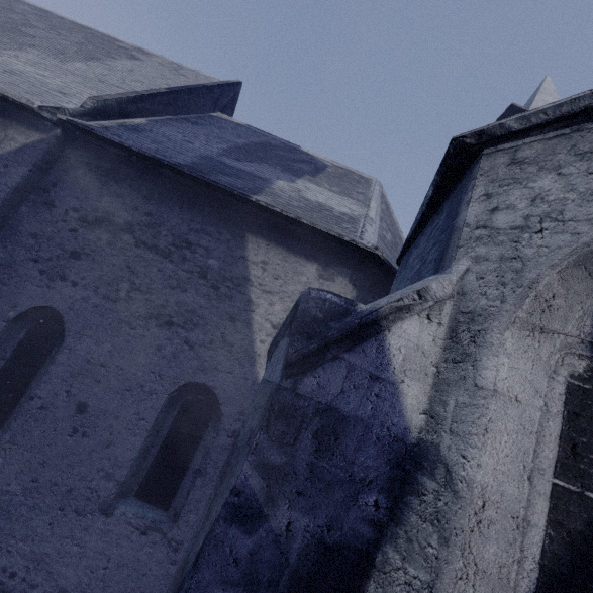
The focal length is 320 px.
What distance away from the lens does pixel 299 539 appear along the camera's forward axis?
2086 mm

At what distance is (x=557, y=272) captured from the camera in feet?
7.32

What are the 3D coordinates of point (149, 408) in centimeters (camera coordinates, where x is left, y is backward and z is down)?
(232, -516, 176)

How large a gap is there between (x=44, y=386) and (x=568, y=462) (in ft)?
21.3

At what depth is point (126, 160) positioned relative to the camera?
6228mm

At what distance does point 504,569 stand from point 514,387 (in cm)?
106

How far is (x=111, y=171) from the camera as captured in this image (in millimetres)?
6150

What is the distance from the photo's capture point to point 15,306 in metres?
5.43

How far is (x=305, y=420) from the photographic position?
2.20 meters

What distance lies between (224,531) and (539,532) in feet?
6.32

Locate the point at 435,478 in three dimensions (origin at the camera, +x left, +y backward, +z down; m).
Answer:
(-0.93, -2.17, 1.21)

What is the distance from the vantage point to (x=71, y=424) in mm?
5040

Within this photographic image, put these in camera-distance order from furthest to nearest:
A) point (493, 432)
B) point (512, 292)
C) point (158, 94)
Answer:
point (158, 94), point (512, 292), point (493, 432)

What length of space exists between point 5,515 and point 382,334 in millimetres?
5994

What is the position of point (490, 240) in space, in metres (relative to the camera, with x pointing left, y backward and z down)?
(-1.61, -2.66, -0.46)

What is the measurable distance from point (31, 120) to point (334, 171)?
23.5 ft

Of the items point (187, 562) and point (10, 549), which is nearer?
point (187, 562)

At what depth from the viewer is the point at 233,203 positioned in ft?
20.1

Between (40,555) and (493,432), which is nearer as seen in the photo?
(493,432)

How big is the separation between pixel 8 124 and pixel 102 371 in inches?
191

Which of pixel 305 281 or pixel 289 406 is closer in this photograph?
pixel 289 406

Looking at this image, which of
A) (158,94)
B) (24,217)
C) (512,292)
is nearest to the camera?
(512,292)

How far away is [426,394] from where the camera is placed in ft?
8.07
